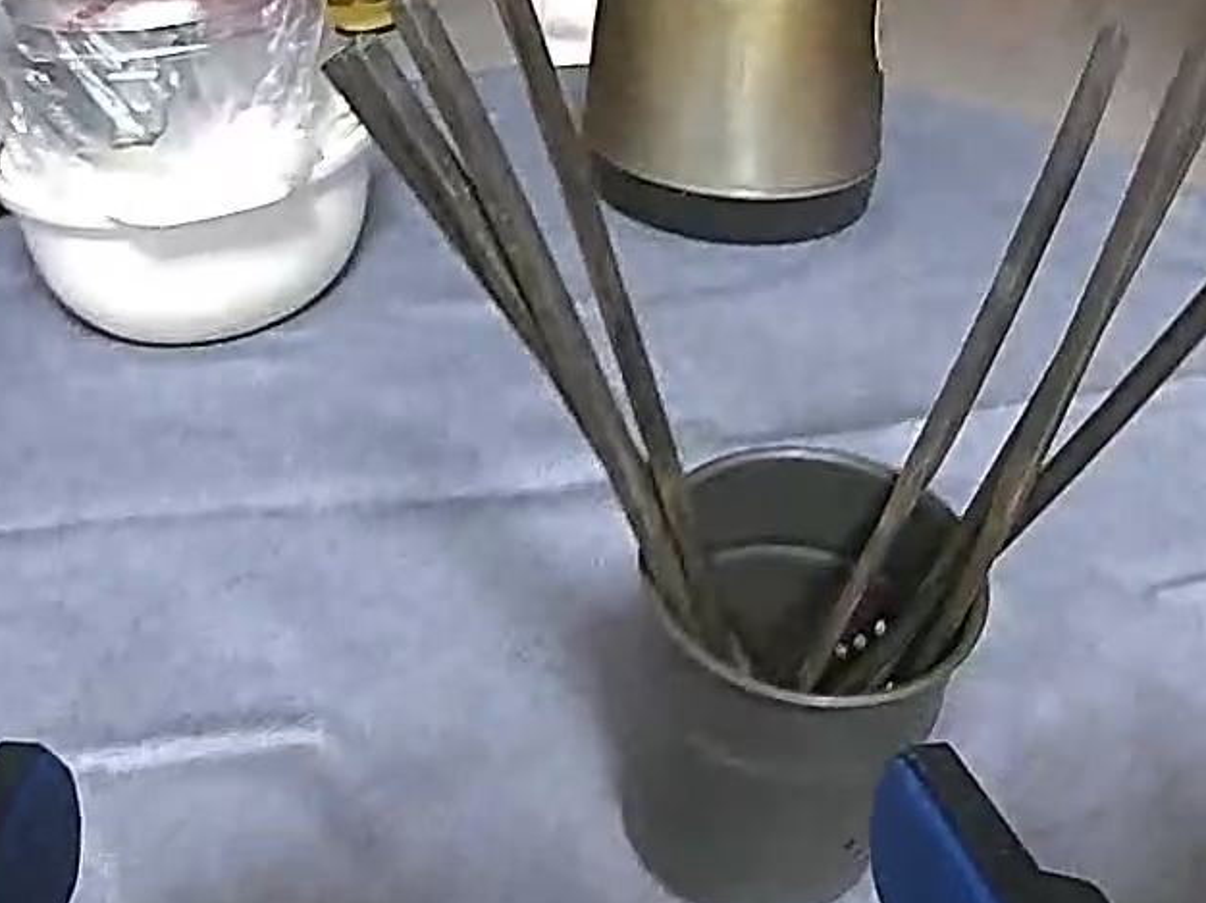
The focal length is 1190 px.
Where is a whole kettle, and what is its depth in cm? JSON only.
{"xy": [731, 74], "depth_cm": 52.4}
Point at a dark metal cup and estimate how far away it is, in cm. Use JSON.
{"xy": [740, 776], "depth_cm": 25.6}
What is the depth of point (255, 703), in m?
0.361
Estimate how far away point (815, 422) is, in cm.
46.1
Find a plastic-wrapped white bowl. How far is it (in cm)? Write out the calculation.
Position in the image: (195, 282)
Endpoints: (27, 245), (363, 222)
Size in pixels = sqrt((363 - 27)**2 + (245 - 222)**2) = 337 px
Physical size ~ 14.9 cm
Distance from the camera = focal length * physical size / size in pixels = 1190 * 14.9 / 337 = 52.6 cm
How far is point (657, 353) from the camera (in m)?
0.501
